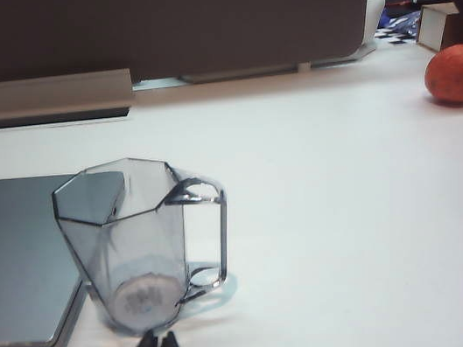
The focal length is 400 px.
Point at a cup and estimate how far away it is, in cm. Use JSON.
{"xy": [151, 272], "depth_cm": 25.2}
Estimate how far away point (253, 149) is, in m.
0.506
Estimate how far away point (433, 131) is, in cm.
49.3
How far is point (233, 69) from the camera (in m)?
0.741
